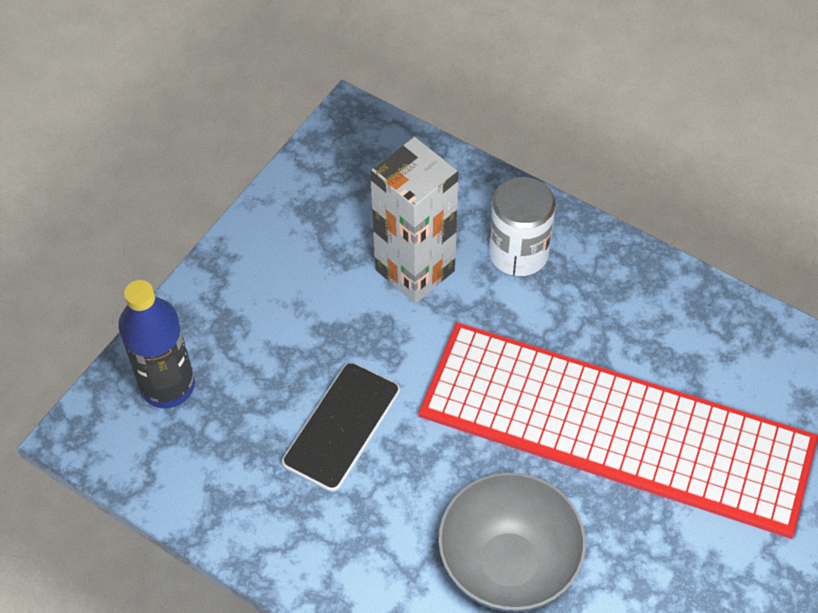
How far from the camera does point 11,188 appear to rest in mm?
2615

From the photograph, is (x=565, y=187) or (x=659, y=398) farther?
(x=565, y=187)

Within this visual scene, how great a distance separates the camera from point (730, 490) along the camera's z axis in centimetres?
159.1

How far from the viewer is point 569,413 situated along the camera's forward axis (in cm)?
164.0

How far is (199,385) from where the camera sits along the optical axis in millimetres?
1683

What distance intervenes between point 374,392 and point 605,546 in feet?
1.036

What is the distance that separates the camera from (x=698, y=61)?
2.761 m

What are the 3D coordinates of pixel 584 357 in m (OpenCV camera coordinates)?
(0.206, 0.060, 1.698)

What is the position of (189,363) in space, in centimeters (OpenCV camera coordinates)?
(-25.0, 6.6, 164.4)

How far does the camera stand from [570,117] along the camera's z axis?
8.833ft

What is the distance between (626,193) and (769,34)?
1.600ft

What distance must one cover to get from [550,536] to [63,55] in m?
1.641

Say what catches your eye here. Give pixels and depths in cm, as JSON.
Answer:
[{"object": "box", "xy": [414, 219], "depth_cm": 158.7}, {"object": "phone", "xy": [341, 426], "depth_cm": 164.3}]

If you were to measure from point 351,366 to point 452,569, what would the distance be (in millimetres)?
286

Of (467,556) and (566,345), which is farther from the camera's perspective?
(566,345)

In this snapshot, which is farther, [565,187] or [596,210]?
[565,187]

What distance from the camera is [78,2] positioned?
9.366 feet

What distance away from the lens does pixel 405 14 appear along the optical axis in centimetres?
283.2
